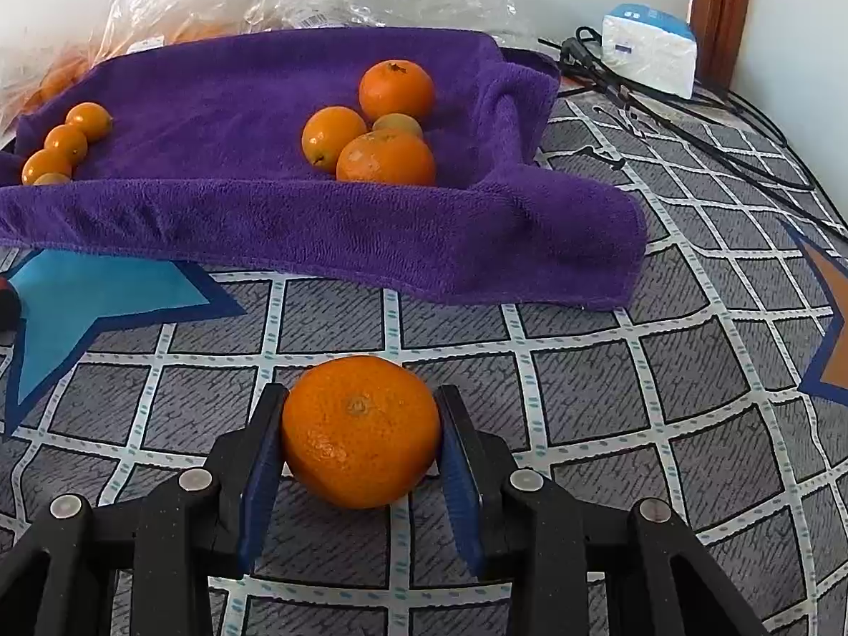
Side to side, the width of the large orange mandarin at (358, 422) is about 3.7cm.
As for the purple towel and the large orange mandarin at (358, 422), the farther away is the purple towel.
